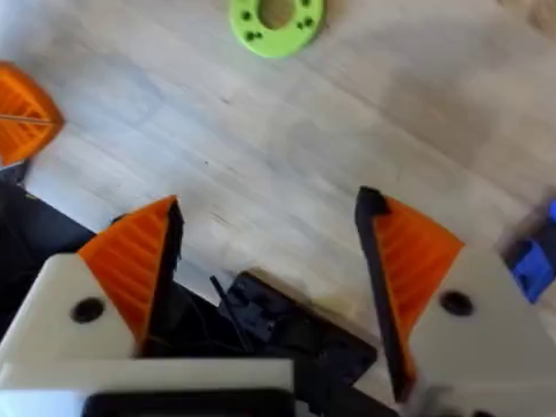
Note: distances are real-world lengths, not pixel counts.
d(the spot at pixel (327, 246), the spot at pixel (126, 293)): 37 centimeters.
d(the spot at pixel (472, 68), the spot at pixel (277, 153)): 21 centimeters.
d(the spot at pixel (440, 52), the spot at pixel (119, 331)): 41 centimeters.
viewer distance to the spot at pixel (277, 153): 47 centimeters.
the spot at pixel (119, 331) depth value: 12 centimeters.
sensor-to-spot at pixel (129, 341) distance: 12 centimeters.
